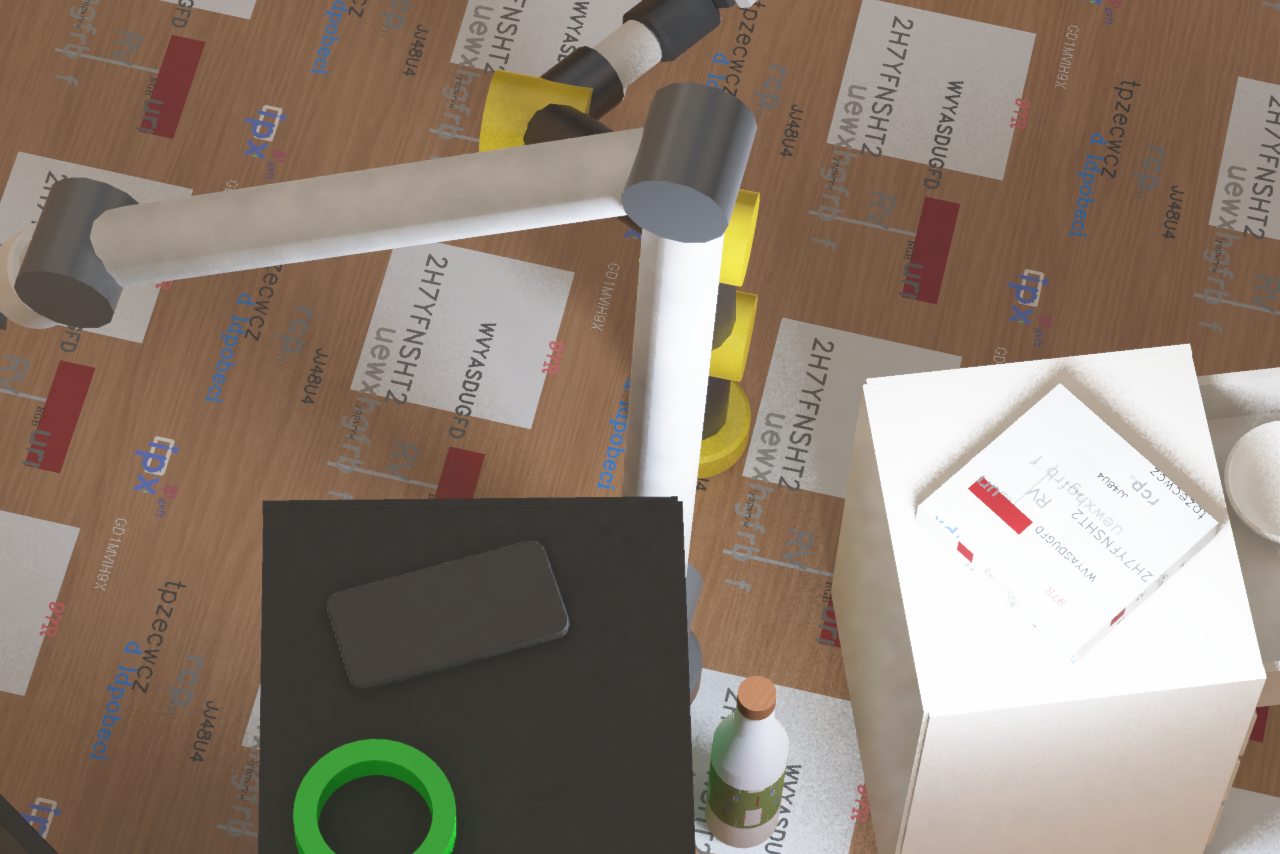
Compared with the bottle at (747, 768), is the phone at (447, 615) farther from the camera?
Answer:
No
Compared with the spot at pixel (10, 429), is the spot at pixel (612, 559) farther from the camera?
Answer:
No
Compared with the box at (1066, 522), is the spot at pixel (835, 315) farther from the camera?
Answer:
Yes
If I'm looking through this camera, how far away is the spot at pixel (523, 90)?
Answer:
3.48 m
Is the spot at pixel (744, 799) at less than 2 m from the camera?
Answer:
No
What's the distance to the spot at pixel (835, 660) from the camera position?
Answer:
3.66 m
